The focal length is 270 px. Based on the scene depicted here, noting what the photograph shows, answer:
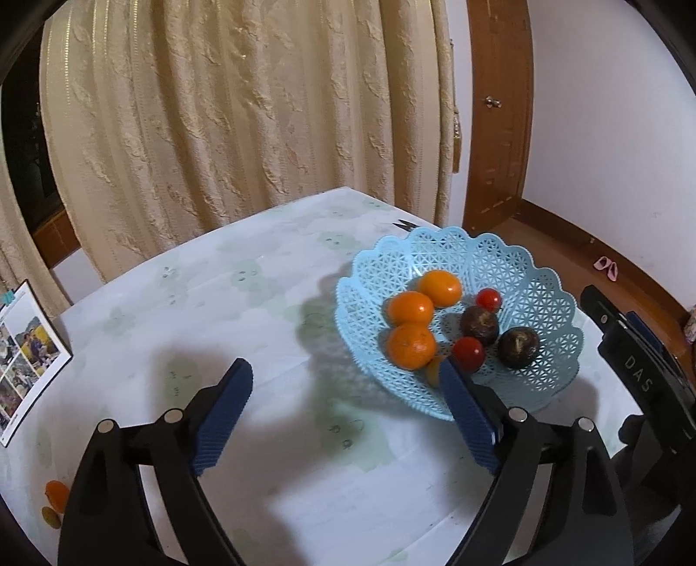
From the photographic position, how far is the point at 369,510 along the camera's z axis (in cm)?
12.9

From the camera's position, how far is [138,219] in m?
0.46

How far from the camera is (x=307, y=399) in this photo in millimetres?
199

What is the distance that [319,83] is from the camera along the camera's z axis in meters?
0.56

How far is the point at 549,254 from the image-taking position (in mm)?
1532

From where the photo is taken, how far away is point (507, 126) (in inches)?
49.91

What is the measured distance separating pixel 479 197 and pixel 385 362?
1.60 meters

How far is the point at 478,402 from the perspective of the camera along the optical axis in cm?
7.4

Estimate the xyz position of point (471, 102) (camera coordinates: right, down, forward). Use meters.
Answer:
(0.629, -0.922, 0.986)

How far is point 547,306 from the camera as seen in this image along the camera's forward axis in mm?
200

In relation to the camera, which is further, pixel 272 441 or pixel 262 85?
pixel 262 85

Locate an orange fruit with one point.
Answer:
[57, 492]

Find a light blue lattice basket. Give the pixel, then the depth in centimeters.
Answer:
(544, 283), 20.9 centimeters

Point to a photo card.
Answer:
[26,348]

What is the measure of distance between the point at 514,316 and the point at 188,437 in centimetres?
27.2

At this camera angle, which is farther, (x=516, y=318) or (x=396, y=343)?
(x=516, y=318)

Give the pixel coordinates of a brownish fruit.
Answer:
(433, 370)

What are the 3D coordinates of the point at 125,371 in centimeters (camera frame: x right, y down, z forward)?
(-25.3, 9.6, 21.8)

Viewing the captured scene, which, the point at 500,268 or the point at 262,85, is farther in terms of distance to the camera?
the point at 262,85

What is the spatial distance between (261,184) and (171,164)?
0.24 meters

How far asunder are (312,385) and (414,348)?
8.8 centimetres
